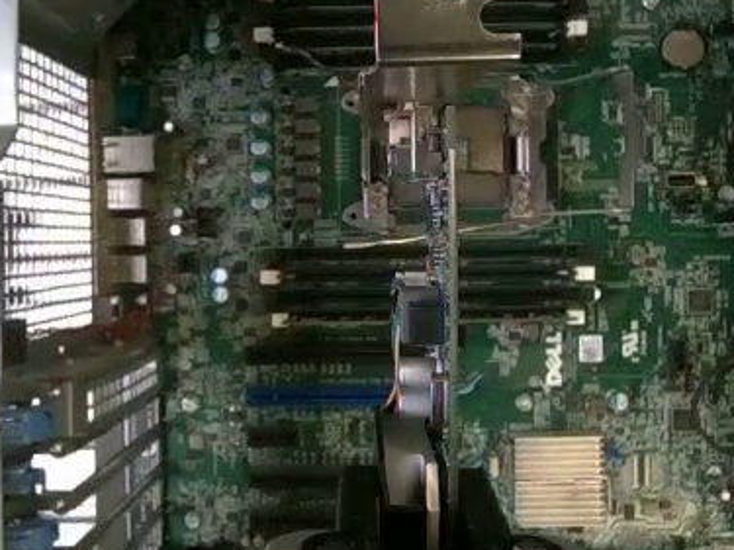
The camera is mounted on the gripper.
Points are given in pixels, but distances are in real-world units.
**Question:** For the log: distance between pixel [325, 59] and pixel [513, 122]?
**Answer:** 9.6 cm

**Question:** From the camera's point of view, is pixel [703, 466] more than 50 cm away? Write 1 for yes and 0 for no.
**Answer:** 0

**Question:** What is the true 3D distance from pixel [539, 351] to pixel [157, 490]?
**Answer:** 19.7 cm

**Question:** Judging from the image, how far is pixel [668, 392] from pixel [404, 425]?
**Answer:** 26.8 cm

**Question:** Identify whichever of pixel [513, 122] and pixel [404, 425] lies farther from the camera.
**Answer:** Pixel [513, 122]

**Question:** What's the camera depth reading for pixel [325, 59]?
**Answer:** 37.3 cm

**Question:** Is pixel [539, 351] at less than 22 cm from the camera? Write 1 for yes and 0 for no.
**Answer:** 0

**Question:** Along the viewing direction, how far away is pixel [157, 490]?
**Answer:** 37.3 cm

